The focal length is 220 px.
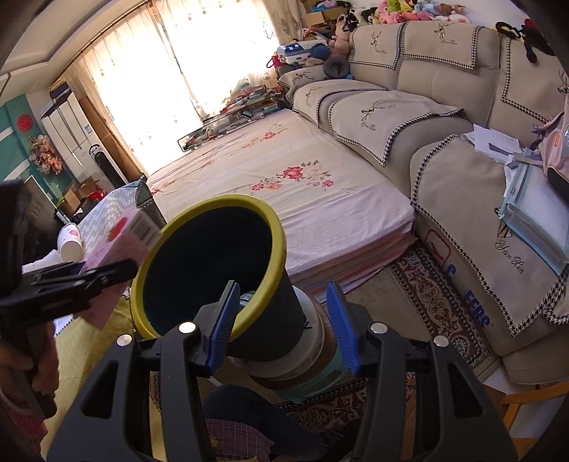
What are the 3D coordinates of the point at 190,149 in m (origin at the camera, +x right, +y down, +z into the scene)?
(-1.119, -1.013, 2.339)

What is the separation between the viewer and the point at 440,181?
55.2 centimetres

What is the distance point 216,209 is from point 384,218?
2.291 ft

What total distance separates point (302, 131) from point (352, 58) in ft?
3.139

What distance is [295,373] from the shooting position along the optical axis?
1.317ft

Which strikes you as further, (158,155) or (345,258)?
(158,155)

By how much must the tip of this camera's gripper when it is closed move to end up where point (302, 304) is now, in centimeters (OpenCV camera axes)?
(4.1, 11.3, 31.4)

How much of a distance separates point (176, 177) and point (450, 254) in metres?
2.165

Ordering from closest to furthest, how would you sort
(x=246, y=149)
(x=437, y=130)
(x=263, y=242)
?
(x=263, y=242) → (x=437, y=130) → (x=246, y=149)

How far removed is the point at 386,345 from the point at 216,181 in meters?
1.581

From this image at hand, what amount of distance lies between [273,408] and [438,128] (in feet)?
3.547

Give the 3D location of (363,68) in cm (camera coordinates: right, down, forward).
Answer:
(69.3, -140.2, 137.6)

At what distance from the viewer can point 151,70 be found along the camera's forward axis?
1.760 metres

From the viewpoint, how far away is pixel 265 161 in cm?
143.9

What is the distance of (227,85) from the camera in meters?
2.239

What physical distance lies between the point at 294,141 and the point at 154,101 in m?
2.059

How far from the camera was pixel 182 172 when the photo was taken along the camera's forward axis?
6.263 ft

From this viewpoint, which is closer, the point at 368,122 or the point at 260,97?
the point at 368,122

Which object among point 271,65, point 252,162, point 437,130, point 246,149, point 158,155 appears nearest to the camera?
point 437,130

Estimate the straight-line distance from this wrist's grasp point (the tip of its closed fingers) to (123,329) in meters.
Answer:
0.214

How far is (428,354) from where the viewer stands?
6.0cm

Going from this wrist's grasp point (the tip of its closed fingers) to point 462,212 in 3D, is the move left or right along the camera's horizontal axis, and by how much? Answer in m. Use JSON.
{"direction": "right", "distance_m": 0.536}

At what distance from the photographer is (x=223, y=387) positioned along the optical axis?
13.14 inches

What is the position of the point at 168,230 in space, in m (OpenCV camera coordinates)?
(-0.189, -0.005, 0.329)

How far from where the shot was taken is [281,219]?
99.4 centimetres

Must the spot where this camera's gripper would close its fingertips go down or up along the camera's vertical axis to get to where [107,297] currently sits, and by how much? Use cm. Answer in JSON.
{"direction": "down", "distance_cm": 2.3}
